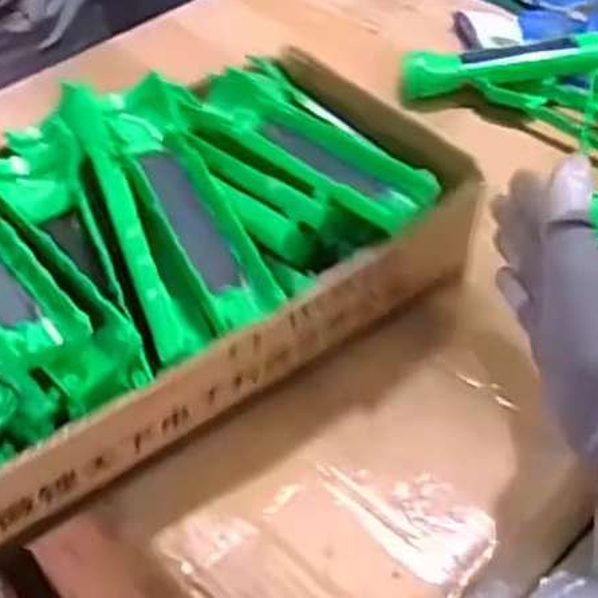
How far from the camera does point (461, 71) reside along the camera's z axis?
64.9 centimetres

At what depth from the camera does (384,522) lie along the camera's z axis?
0.427 m

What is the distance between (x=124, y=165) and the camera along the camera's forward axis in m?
0.429

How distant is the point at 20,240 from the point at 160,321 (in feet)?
0.268

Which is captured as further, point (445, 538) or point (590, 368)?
point (445, 538)

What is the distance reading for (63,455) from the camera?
14.60 inches

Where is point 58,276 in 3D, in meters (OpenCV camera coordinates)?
(-0.115, -0.011, 0.397)

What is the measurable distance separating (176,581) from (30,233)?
0.182 meters

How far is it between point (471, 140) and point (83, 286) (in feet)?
1.259

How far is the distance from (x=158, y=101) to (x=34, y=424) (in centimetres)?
19.7

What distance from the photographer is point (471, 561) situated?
16.14 inches

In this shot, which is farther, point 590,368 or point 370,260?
point 370,260

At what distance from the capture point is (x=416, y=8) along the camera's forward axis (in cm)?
77.5

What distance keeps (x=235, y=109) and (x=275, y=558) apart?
0.260 meters

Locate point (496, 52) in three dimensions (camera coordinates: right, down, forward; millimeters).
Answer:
(160, -200, 672)

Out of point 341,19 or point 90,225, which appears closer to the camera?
point 90,225

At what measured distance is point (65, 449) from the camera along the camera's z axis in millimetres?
368

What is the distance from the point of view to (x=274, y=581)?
402mm

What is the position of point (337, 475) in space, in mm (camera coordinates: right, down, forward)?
(20, 92, 441)

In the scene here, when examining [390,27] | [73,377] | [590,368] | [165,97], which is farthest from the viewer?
[390,27]

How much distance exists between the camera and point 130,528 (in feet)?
1.372

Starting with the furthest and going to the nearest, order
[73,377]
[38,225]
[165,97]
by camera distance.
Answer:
[165,97]
[38,225]
[73,377]

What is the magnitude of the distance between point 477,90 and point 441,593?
0.405 m
